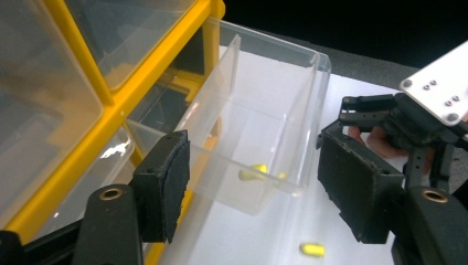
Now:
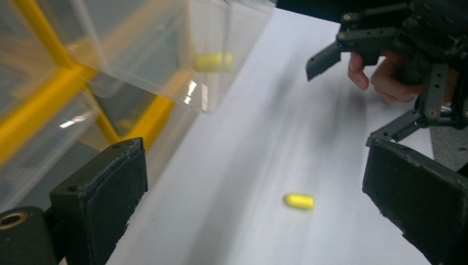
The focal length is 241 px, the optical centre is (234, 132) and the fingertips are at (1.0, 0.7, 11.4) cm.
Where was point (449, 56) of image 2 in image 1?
[425, 144]
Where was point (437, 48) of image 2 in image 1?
[416, 136]
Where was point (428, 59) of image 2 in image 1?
[410, 142]
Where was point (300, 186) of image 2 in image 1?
[312, 237]
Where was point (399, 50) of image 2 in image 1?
[388, 130]
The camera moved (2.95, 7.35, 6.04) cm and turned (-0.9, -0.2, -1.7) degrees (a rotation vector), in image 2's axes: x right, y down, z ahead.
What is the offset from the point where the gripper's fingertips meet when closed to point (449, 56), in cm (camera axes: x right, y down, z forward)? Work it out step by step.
Match in image 1: (425, 144)
Lens distortion: small
Corrected for the turn = (425, 144) rotated by (0.9, 0.2, 1.7) degrees = (426, 146)
Disparity in y = 146 - 56 = 90 px
Pixels from centre = 146 - 132 = 14 px
Depth = (focal length * move down - pixels from centre * move ahead) / disparity = (241 * 7.35 - 14 * 6.04) / 90 = (1771.35 - 84.56) / 90 = 1686.79 / 90 = 18.7 cm
Right of the camera: about 16.9 cm
Down from the camera: about -6.0 cm
From the fingertips = (right, down, depth) - fingertips = (16.9, -6.0, 18.7) - (1.0, 0.7, 11.4) = (15.9, -6.7, 7.3) cm
If I closed now, would that point be between the fingertips? no
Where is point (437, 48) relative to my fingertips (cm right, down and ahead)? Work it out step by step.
Match in image 1: (416, 136)
Lens distortion: small
Corrected for the turn = (416, 136) rotated by (0.9, 0.2, 1.7) degrees = (417, 138)
Disparity in y = 138 - 48 = 90 px
Pixels from centre = 138 - 132 = 6 px
Depth = (focal length * move down - pixels from centre * move ahead) / disparity = (241 * 7.35 - 6 * 6.04) / 90 = (1771.35 - 36.24) / 90 = 1735.11 / 90 = 19.3 cm
Right of the camera: about 16.5 cm
Down from the camera: about -6.8 cm
From the fingertips = (right, down, depth) - fingertips = (16.5, -6.8, 19.3) - (1.0, 0.7, 11.4) = (15.5, -7.5, 7.9) cm
If I closed now, would that point be between the fingertips? no
